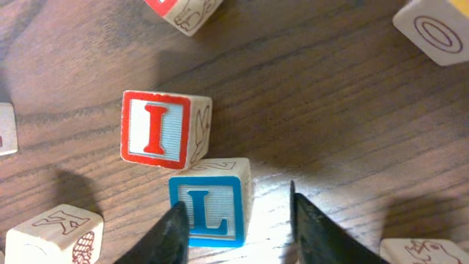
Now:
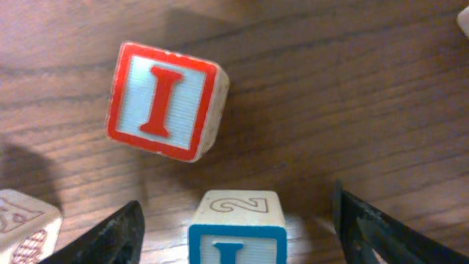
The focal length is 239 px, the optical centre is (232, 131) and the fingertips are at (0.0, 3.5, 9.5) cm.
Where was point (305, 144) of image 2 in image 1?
[280, 143]
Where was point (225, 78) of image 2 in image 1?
[203, 102]
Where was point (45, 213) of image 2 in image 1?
[90, 219]
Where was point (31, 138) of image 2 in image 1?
[74, 163]
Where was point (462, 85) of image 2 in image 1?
[408, 77]
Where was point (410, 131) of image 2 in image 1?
[368, 122]
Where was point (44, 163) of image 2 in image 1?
[85, 181]
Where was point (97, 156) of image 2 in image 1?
[122, 172]
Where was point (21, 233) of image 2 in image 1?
[76, 234]
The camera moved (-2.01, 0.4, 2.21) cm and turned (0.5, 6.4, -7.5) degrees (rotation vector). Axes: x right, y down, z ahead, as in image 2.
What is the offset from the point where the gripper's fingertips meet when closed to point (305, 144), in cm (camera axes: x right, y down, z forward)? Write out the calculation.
Same point in image 1: (280, 143)
Lens distortion: small
Without the rotation = (280, 143) rotated by (-0.5, -6.4, 7.5) degrees = (251, 149)
Shift in x = 251 − 305 = -54 px
Pixels from centre = 251 − 232 = 19 px
Depth = (focal length × move right − pixels from centre × move ahead) ÷ shift = (239 × (-2.01) − 19 × 2.21) ÷ (-54) = (-480.39 − 41.99) ÷ (-54) = -522.38 ÷ (-54) = 9.7 cm
Right of the camera = (x − centre x) × depth ÷ focal length = (305 − 232) × 9.7 ÷ 239 = 3.0 cm
Down from the camera = (y − centre y) × depth ÷ focal length = (144 − 131) × 9.7 ÷ 239 = 0.5 cm
Offset = (right, down, depth) − fingertips = (3.0, 0.5, 9.7) − (0.0, 3.5, 9.5) = (3.0, -3.0, 0.2) cm
Would closing now pinch that exact spot? no
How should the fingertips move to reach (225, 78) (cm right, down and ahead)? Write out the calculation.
Same point in image 1: (203, 102)
Lens distortion: small
Without the rotation = (203, 102) rotated by (-0.5, -6.4, 7.5) degrees = (180, 98)
Shift in x = 180 − 225 = -45 px
Pixels from centre = 180 − 232 = -52 px
Depth = (focal length × move right − pixels from centre × move ahead) ÷ shift = (239 × (-2.01) − (-52) × 2.21) ÷ (-45) = (-480.39 − (-114.92)) ÷ (-45) = -365.47 ÷ (-45) = 8.1 cm
Right of the camera = (x − centre x) × depth ÷ focal length = (225 − 232) × 8.1 ÷ 239 = -0.2 cm
Down from the camera = (y − centre y) × depth ÷ focal length = (78 − 131) × 8.1 ÷ 239 = -1.8 cm
Offset = (right, down, depth) − fingertips = (-0.2, -1.8, 8.1) − (0.0, 3.5, 9.5) = (-0.2, -5.3, -1.4) cm
Would closing now pinch that exact spot? no
